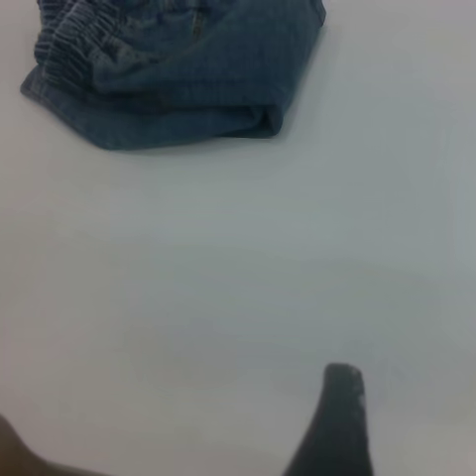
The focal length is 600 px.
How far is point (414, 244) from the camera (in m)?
0.474
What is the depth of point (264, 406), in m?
0.407
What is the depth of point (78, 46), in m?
0.537
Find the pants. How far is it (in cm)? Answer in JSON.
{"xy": [177, 69], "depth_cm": 53.3}
